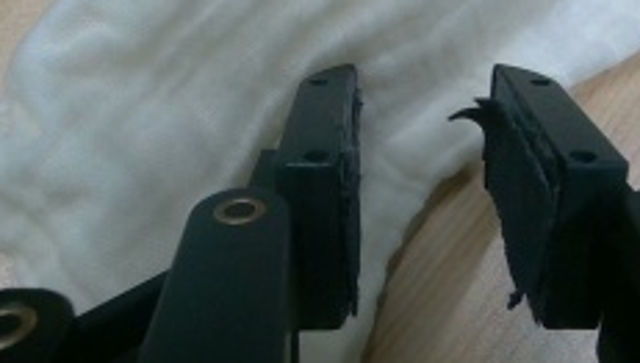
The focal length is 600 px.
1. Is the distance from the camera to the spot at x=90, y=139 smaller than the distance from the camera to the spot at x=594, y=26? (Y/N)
Y
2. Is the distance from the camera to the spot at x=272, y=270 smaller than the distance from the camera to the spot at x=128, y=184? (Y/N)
Y
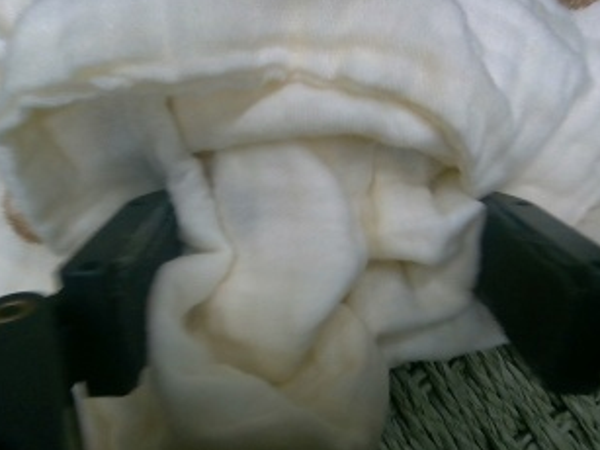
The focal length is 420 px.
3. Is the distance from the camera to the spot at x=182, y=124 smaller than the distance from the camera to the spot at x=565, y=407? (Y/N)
Y
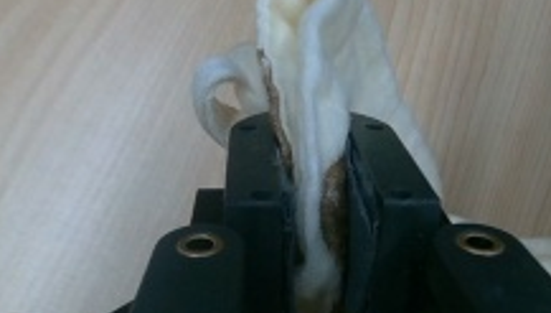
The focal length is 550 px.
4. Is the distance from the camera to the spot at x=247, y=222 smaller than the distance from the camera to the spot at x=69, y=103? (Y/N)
Y
